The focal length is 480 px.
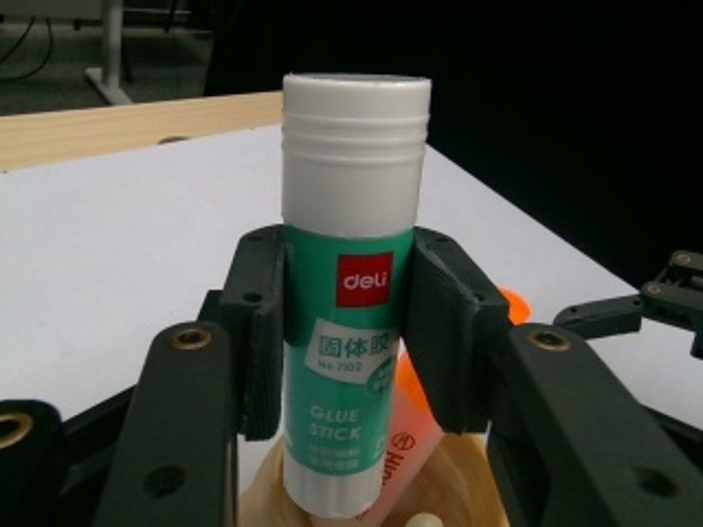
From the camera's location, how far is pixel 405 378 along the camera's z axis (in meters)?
0.152

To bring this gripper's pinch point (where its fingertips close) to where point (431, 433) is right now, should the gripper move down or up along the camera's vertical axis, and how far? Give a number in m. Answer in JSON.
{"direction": "down", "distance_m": 0.053}

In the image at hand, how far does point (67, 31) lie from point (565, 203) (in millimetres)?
2007

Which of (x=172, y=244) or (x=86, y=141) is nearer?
(x=172, y=244)

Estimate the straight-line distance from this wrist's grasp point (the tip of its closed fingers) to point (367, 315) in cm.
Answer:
2.1

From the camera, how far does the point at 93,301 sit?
0.234m

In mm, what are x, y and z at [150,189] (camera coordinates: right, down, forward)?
(-136, -50, 312)

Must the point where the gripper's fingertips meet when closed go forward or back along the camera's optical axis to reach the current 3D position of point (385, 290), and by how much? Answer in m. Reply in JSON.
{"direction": "back", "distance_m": 0.019}

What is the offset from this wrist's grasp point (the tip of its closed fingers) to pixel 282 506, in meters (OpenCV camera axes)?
(-0.019, 0.062, 0.012)

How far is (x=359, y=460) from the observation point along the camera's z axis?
0.330 ft

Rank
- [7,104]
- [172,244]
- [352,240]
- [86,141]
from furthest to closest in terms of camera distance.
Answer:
[7,104]
[86,141]
[172,244]
[352,240]

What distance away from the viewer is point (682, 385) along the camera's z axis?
37.3 cm

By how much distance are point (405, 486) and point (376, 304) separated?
104mm

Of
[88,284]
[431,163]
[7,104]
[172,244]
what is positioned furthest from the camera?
[7,104]

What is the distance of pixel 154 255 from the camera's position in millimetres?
271

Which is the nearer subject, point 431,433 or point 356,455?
point 356,455

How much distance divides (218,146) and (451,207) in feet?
0.705

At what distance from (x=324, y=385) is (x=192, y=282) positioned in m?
0.192

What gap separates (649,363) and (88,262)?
397mm

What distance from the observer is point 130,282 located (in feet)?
0.822

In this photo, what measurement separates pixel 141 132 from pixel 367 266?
0.371m

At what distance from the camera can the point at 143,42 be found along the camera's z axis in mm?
1931

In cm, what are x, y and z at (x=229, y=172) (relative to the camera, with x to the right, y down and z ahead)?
(-9.4, -7.0, 35.9)

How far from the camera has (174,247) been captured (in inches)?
11.08

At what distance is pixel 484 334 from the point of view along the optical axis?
80 mm

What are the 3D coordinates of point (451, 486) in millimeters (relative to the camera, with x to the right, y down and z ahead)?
(34, 77, 166)

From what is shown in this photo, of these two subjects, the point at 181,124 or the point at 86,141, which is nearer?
the point at 86,141
